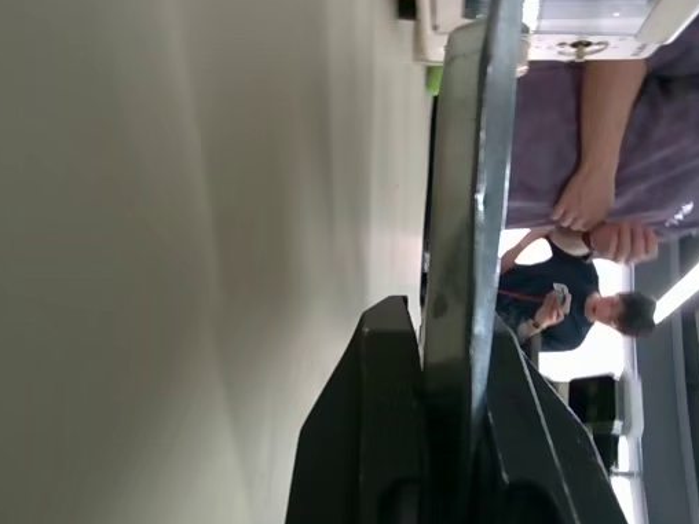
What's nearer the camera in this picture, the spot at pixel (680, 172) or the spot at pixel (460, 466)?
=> The spot at pixel (460, 466), by the look of it.
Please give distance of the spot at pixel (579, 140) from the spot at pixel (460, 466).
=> It comes to 0.908 m.
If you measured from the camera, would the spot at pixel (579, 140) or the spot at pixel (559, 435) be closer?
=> Looks like the spot at pixel (559, 435).
